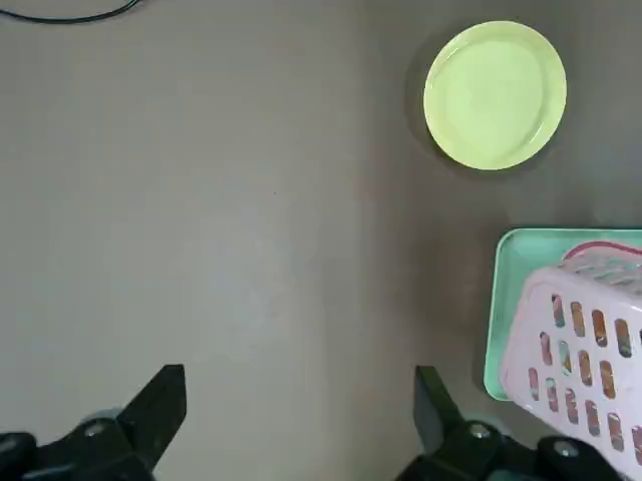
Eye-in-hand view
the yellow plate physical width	185 millimetres
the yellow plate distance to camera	514 millimetres
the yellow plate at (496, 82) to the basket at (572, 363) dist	360 millimetres
